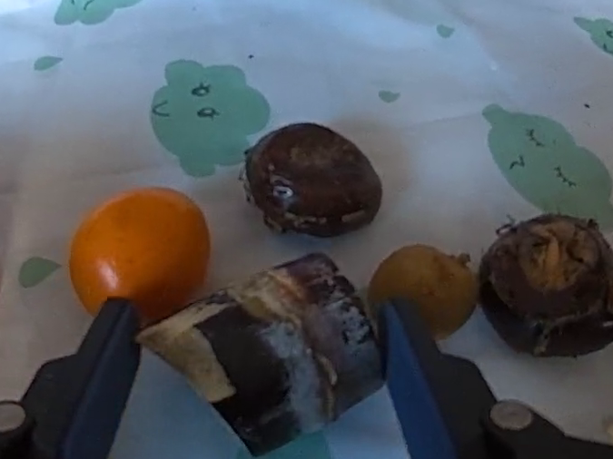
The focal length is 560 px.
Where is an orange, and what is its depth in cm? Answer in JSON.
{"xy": [140, 246], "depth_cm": 12.9}
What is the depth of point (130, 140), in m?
0.197
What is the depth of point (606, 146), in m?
0.188
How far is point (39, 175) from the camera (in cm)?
18.4
